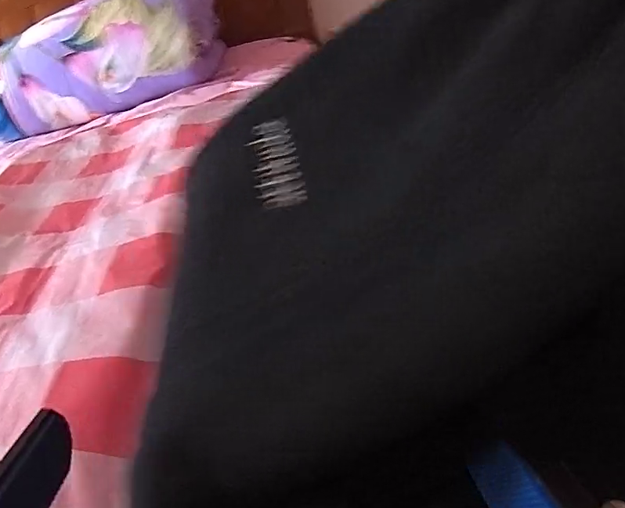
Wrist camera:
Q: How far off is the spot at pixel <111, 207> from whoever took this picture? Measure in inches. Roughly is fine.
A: 15 inches.
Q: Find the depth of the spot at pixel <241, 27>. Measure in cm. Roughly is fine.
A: 156 centimeters.
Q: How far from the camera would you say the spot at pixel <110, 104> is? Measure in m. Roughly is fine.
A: 1.12 meters.
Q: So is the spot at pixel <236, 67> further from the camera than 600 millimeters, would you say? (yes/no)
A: Yes.
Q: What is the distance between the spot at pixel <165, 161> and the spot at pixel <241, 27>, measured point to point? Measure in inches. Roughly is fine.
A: 52 inches.
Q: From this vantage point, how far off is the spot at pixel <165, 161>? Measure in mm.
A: 443 millimeters.
